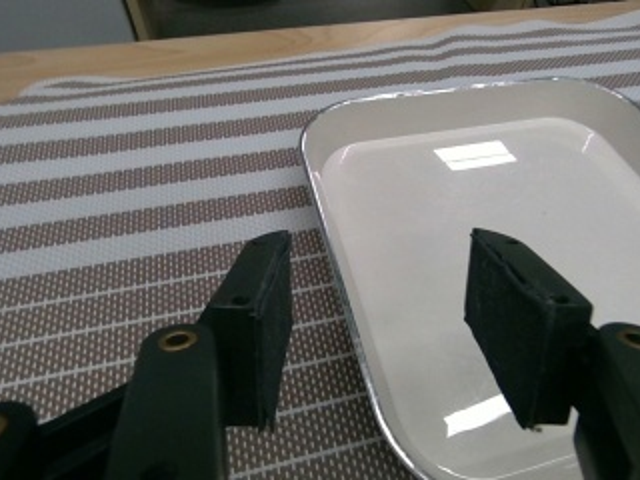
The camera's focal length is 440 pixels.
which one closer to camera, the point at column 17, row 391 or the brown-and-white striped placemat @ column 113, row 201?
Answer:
The point at column 17, row 391
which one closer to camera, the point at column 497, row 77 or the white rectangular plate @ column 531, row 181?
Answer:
The white rectangular plate @ column 531, row 181
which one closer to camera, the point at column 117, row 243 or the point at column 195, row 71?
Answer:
The point at column 117, row 243
